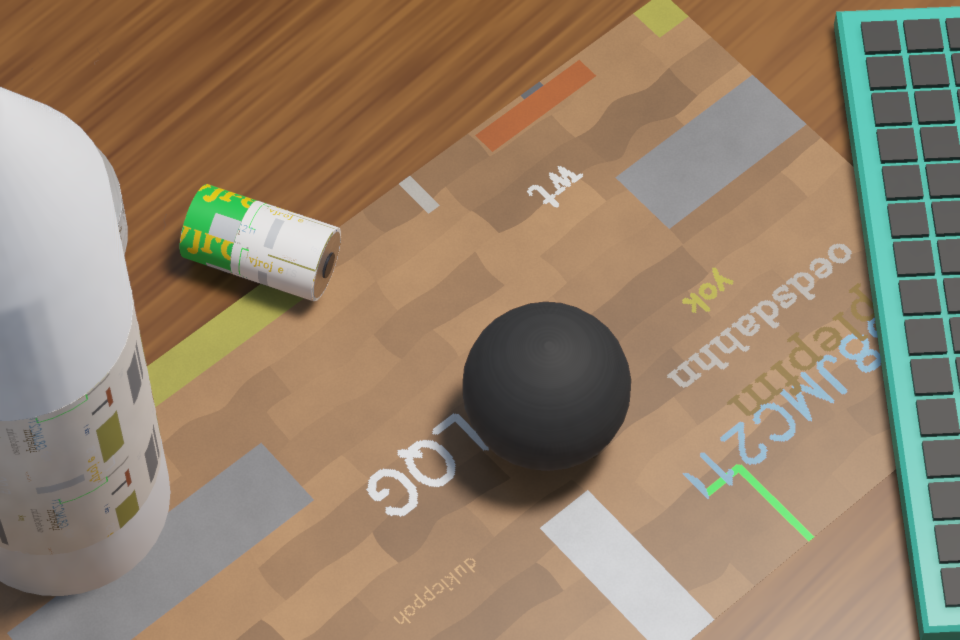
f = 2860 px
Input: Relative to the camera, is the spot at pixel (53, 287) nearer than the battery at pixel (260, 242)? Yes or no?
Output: yes
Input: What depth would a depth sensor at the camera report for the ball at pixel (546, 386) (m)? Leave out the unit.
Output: 1.128
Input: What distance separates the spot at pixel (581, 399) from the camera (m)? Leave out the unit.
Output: 1.131
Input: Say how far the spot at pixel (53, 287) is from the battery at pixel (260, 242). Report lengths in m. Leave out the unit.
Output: 0.250
